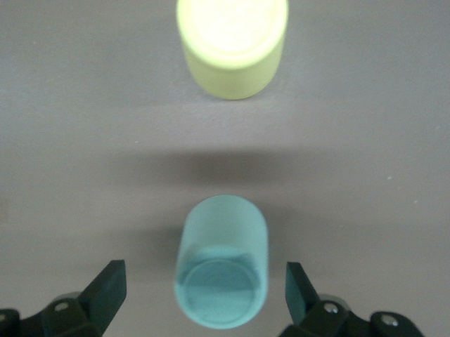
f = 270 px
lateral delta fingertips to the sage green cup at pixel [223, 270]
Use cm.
right: 0.9 centimetres
